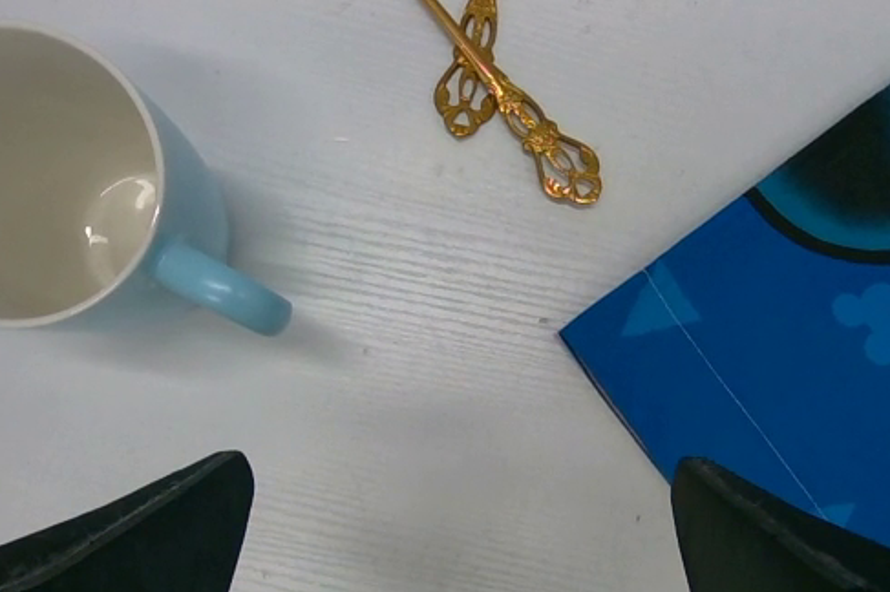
Could you estimate how far the pale blue ceramic mug located at (39, 165) is from the fingertips of the gripper?
That's about 19.4 cm.
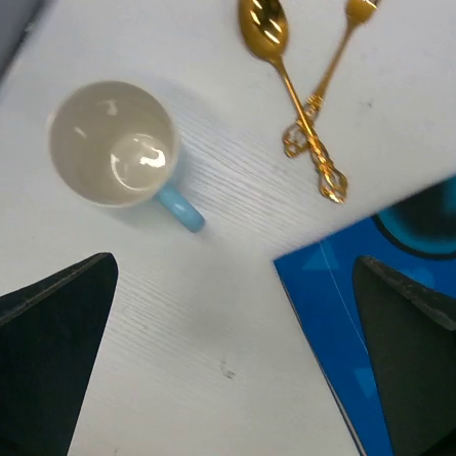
Could you estimate how far the mug located at (115, 143) is from the fingertips of the gripper?
That's about 23.5 cm.
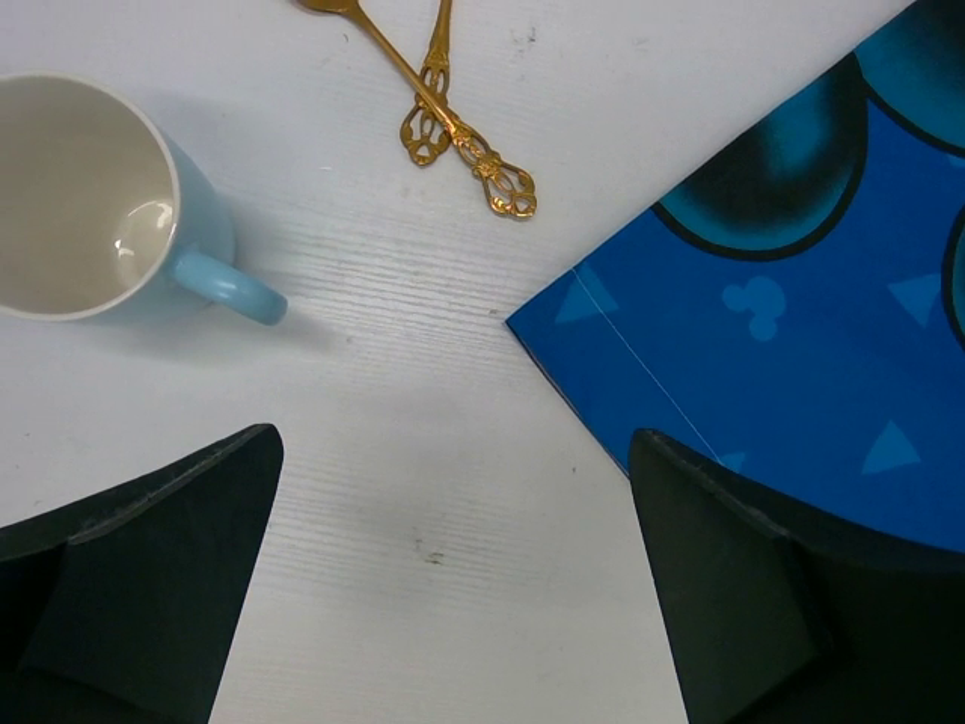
Could you estimate how far the light blue mug located at (91, 198) is from the fingertips of the gripper?
That's about 21.0 cm.
